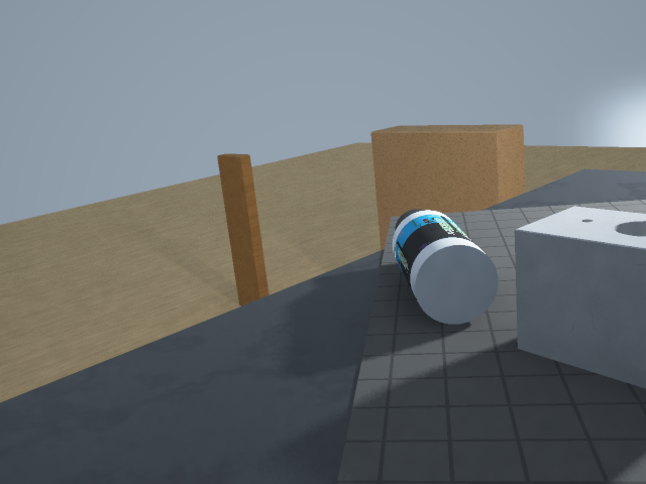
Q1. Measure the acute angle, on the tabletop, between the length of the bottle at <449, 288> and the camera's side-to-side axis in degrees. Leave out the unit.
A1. 88

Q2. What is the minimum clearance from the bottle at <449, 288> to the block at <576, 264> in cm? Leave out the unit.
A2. 3

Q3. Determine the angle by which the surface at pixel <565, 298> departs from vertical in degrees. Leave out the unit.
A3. 0

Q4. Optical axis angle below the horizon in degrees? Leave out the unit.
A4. 15

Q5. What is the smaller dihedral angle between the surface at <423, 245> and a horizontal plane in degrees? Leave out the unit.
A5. 36

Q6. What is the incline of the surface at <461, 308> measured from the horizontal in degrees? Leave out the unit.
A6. 90

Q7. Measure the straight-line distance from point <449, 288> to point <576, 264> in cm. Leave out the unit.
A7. 8

